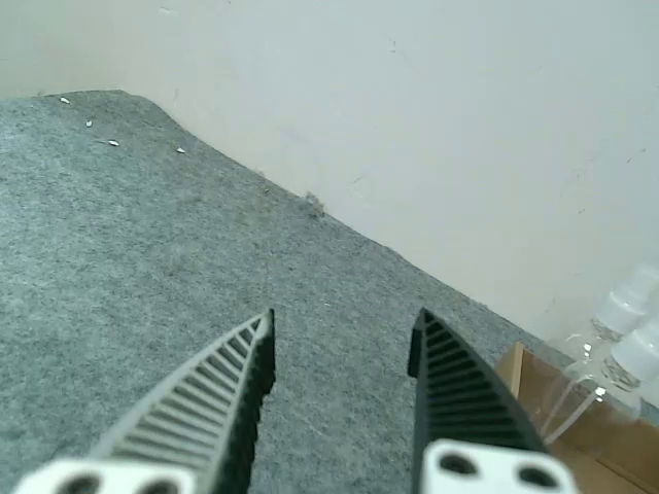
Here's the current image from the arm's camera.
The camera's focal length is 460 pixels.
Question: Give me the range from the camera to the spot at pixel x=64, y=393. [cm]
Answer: Approximately 23.8 cm.

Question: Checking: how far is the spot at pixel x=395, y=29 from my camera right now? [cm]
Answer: I'd say 41.9 cm.

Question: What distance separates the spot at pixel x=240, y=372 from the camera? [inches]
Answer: The spot at pixel x=240, y=372 sits about 4.1 in away.

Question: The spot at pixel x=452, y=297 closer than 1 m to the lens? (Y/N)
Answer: Y

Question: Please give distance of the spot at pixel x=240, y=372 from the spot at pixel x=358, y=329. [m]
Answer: It's about 0.270 m.

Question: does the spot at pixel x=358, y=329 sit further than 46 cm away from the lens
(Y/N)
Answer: N

